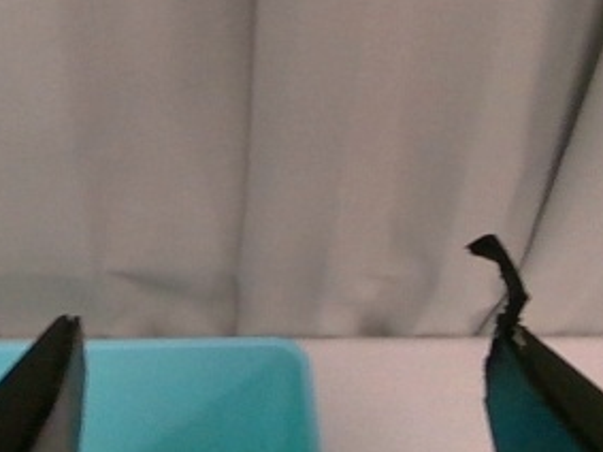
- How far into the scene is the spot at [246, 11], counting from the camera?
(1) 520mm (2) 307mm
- 2
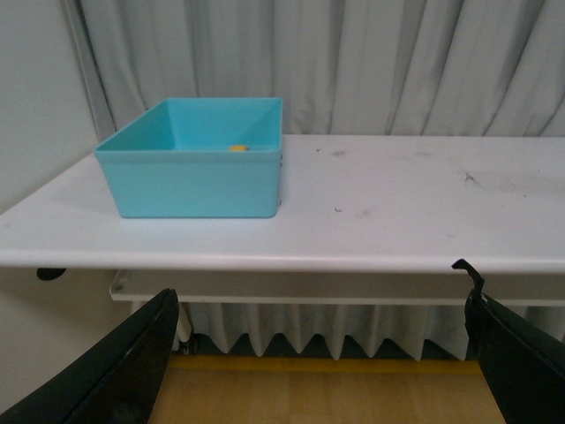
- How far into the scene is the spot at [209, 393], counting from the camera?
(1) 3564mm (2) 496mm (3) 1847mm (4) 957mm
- 4
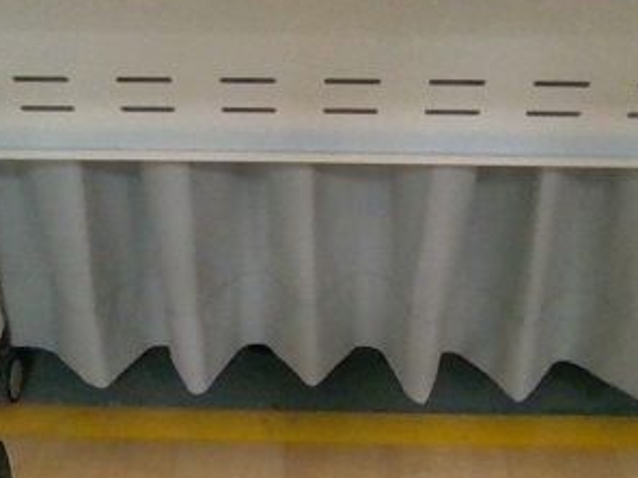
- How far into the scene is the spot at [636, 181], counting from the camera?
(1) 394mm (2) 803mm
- 2
